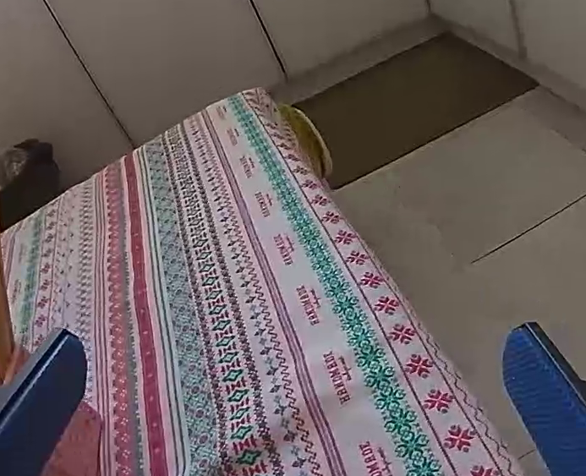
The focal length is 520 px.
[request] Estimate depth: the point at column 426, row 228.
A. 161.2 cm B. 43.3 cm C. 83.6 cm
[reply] C
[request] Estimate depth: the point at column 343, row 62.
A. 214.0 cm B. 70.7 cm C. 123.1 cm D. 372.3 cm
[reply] C
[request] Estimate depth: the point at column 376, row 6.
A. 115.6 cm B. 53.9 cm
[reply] A
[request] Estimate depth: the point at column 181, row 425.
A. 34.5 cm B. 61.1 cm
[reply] A
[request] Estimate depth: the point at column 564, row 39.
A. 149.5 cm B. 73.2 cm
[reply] B
